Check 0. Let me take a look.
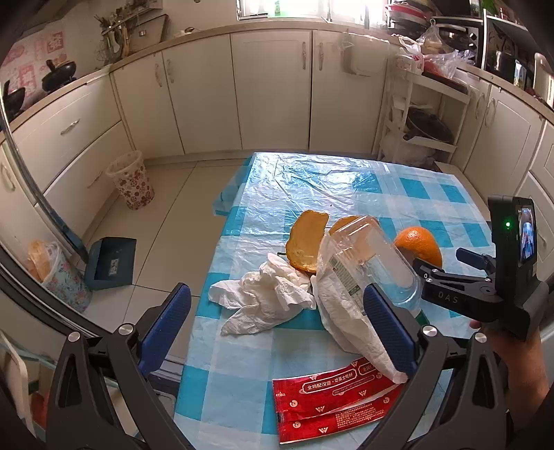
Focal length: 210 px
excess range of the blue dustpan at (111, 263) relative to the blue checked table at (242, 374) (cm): 57.0
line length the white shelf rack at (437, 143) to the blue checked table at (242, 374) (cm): 110.1
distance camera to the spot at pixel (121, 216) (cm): 94.2
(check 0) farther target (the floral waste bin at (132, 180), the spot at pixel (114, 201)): spot at pixel (114, 201)
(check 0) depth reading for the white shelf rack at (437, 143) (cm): 73.0
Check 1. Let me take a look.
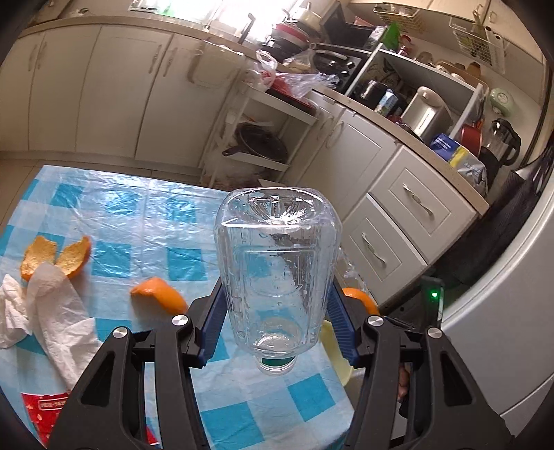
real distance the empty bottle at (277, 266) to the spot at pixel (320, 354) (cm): 25.3
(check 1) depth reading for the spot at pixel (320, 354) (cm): 26.6
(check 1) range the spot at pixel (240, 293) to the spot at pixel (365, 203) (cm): 71.6
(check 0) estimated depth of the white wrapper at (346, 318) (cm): 16.4
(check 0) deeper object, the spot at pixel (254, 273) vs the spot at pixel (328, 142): spot at pixel (328, 142)
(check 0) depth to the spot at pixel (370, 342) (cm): 15.0
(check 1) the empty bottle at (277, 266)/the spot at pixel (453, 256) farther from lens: spot at pixel (453, 256)
